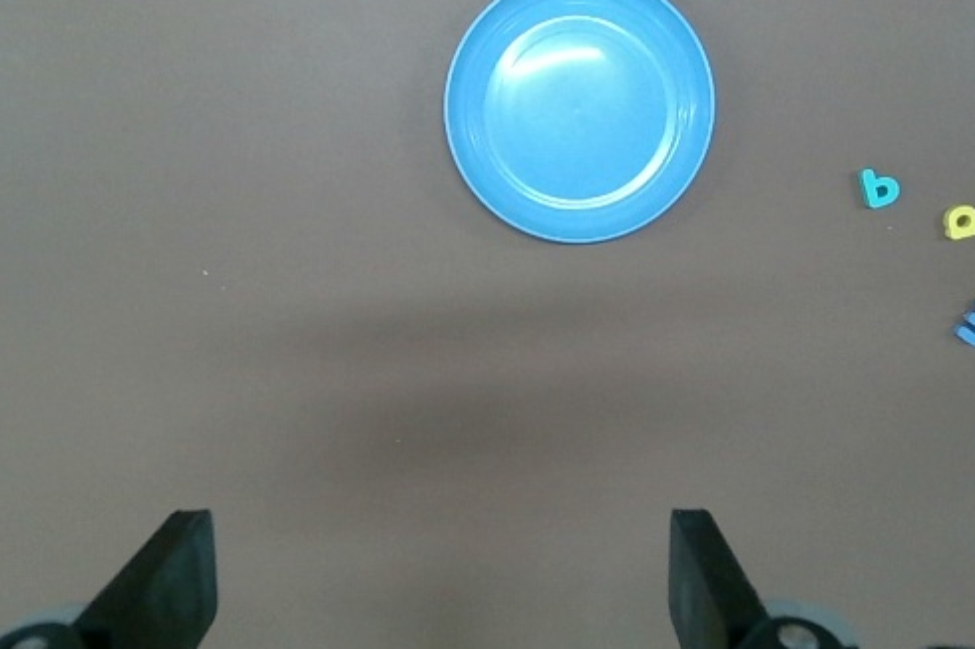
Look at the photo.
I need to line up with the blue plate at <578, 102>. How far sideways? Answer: Right 0.073 meters
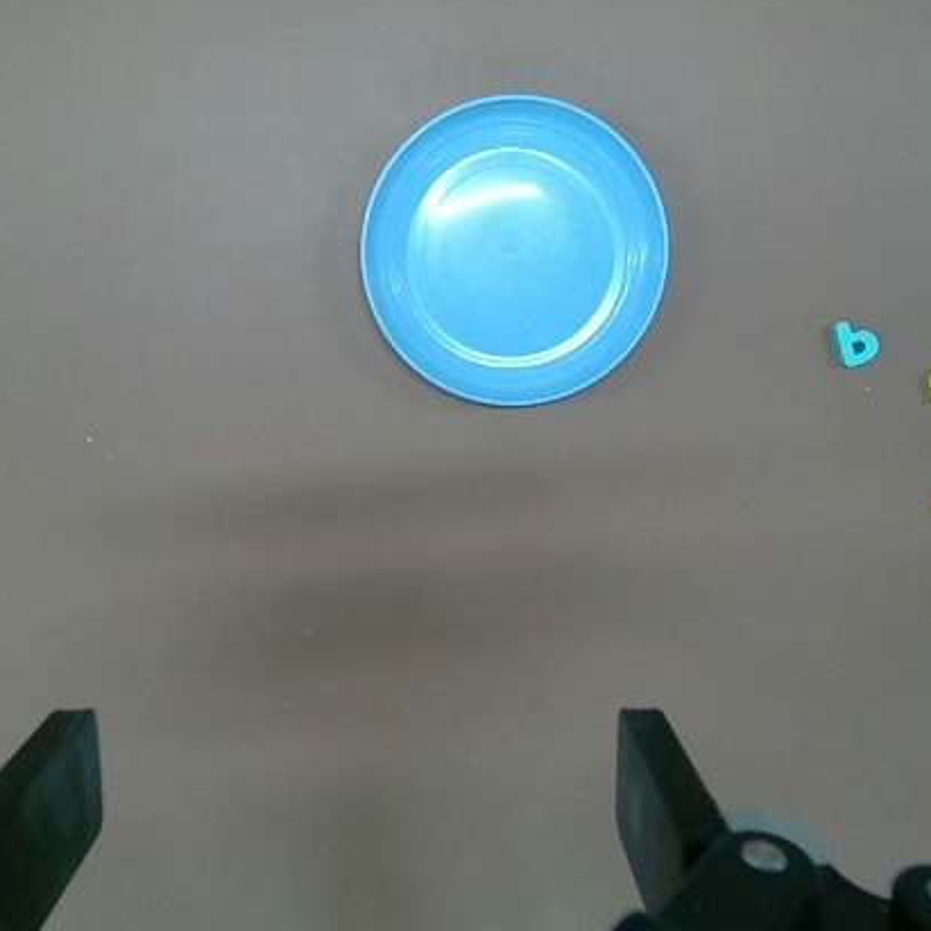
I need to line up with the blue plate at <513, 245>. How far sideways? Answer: Right 0.073 meters
